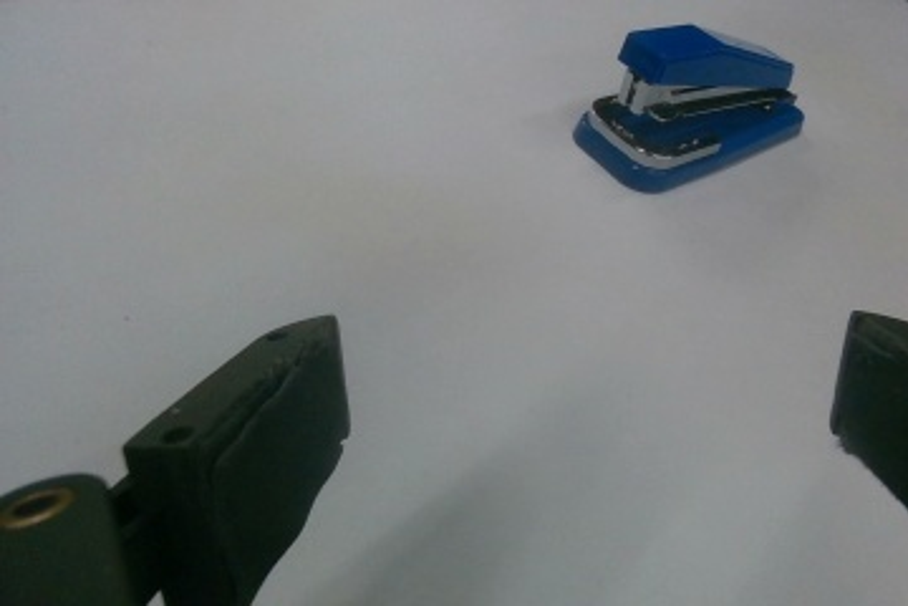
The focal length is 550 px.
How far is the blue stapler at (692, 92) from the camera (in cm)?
27.5
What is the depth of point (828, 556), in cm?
14.8
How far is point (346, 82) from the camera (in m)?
0.27
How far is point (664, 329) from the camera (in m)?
0.19
